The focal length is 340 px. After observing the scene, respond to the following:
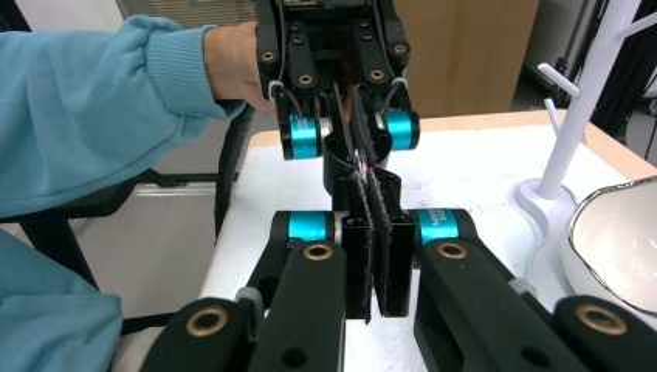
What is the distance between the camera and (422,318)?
0.252ft

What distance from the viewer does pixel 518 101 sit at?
217.6 cm

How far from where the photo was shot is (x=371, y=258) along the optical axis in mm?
84

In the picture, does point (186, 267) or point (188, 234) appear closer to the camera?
point (186, 267)

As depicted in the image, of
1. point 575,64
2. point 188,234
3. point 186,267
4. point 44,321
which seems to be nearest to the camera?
point 44,321

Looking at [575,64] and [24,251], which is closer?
[24,251]

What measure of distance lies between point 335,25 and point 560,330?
177mm

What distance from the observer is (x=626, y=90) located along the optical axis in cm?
118.8

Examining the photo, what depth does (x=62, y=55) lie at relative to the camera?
26.5cm

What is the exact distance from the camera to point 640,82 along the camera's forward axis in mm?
1167

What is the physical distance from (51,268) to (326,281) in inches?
17.76

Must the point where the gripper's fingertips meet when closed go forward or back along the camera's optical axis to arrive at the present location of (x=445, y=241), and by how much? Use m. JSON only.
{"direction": "back", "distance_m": 0.038}

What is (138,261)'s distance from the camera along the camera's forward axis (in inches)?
52.63

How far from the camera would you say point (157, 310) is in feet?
3.764

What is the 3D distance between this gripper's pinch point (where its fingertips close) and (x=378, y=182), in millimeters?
15

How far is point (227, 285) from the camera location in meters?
0.343

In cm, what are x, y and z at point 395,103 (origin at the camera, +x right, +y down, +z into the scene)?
(3.3, -4.1, 16.6)

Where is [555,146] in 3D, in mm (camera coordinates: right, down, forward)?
(242, -42, 356)

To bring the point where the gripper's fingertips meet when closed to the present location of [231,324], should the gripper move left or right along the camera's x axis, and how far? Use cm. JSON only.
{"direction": "left", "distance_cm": 2.5}

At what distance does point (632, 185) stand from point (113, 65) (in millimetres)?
429

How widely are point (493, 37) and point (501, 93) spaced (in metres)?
0.352

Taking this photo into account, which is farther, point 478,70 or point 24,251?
point 478,70

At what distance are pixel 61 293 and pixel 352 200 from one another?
436mm

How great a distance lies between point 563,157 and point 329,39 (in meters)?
0.300

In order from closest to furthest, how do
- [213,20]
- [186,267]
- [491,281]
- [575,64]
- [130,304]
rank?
[491,281]
[130,304]
[186,267]
[575,64]
[213,20]

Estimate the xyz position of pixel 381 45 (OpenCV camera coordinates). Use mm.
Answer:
(28, -73, 176)

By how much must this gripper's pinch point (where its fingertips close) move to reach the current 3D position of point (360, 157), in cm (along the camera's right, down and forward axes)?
(0.4, -1.8, 1.9)
